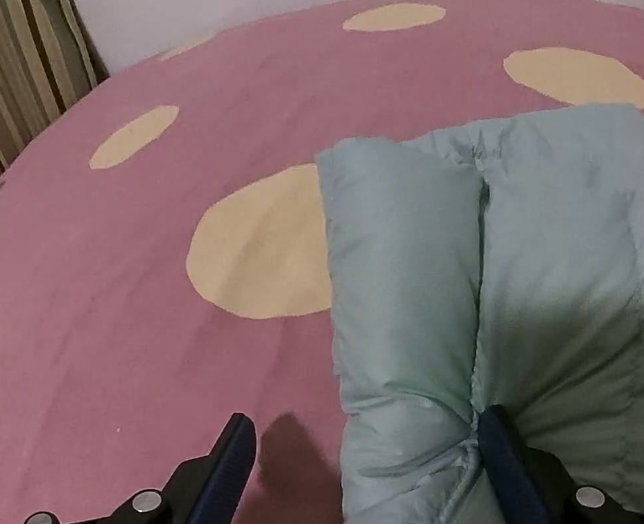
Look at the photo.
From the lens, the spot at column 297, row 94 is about 287 mm away.
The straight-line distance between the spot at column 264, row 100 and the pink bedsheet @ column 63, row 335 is 217 mm.
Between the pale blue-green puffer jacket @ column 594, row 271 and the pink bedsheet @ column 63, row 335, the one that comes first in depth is the pale blue-green puffer jacket.
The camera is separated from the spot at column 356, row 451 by 96 mm.
